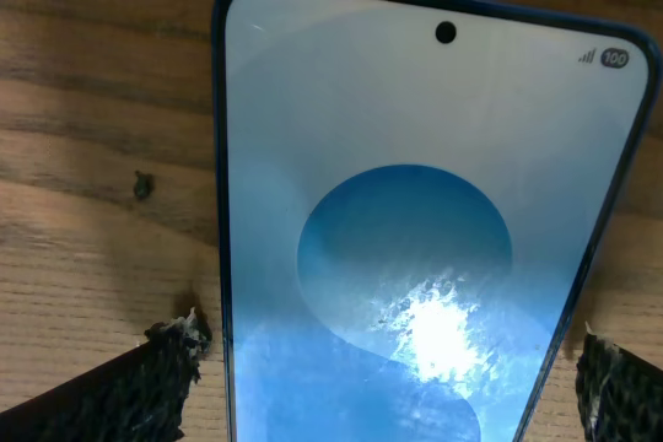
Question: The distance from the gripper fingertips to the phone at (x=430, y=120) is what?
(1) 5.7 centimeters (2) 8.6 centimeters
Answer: 1

